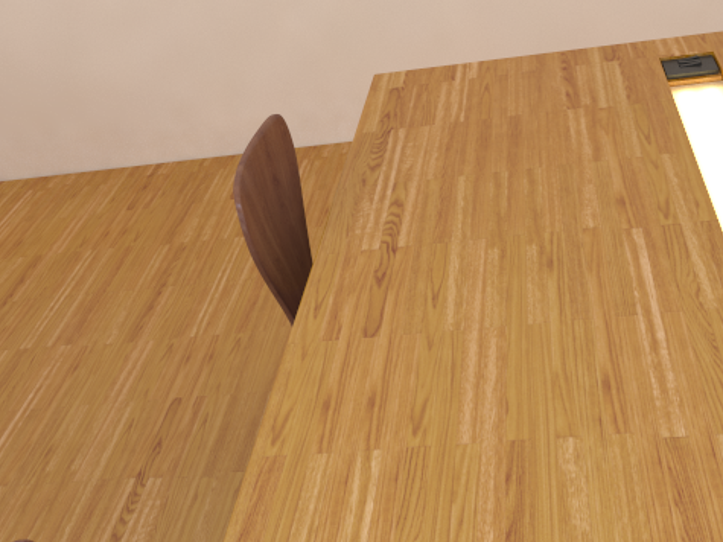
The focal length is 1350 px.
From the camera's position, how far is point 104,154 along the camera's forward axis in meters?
4.25

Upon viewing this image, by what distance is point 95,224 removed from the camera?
381 cm

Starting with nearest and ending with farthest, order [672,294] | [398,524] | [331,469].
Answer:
1. [398,524]
2. [331,469]
3. [672,294]

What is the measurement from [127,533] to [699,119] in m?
1.19

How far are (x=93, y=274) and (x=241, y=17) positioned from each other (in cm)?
100

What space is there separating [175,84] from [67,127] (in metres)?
0.39

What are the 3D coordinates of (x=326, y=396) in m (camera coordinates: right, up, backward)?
(-0.04, -0.13, -1.47)

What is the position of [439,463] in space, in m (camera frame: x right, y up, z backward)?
(0.07, -0.18, -1.32)

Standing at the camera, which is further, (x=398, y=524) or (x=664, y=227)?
(x=664, y=227)

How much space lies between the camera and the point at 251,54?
4.06 meters

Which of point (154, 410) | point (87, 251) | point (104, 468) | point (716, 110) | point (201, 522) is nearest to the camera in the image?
point (716, 110)

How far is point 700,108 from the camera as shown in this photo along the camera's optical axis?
218 cm

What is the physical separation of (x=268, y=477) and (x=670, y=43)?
143cm

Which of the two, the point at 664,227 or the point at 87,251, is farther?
the point at 87,251

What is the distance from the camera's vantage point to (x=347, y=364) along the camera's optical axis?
153 centimetres

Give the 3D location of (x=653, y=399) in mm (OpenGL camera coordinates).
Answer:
(287, -125, -1366)

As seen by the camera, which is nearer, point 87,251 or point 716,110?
point 716,110

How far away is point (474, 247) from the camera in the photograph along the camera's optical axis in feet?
5.79

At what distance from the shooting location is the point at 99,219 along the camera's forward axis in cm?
384

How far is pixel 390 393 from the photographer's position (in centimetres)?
145

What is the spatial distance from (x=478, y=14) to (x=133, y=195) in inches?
45.5

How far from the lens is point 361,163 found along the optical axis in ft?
6.98

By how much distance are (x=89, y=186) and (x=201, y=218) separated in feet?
1.90
